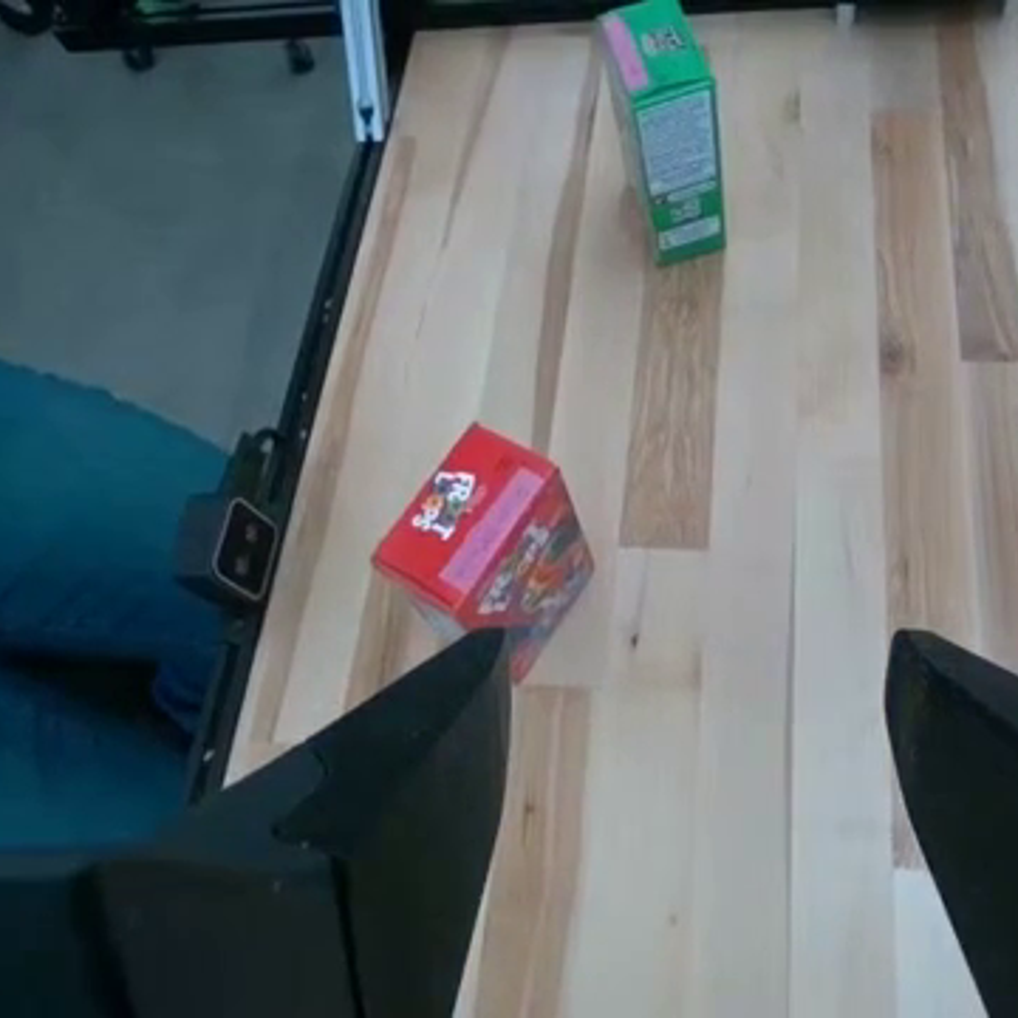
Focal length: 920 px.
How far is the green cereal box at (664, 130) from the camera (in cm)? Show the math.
Physical size ≈ 4.9 cm
Edge pixels: (623, 140), (716, 118)
Size in pixels = √((716 − 623)² + (140 − 118)²) = 96 px
Distance = focal length × physical size ÷ size in pixels = 920 × 4.9 ÷ 96 = 47.0 cm
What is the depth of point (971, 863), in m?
0.086
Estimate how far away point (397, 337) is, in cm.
55.6
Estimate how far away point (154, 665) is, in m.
0.718
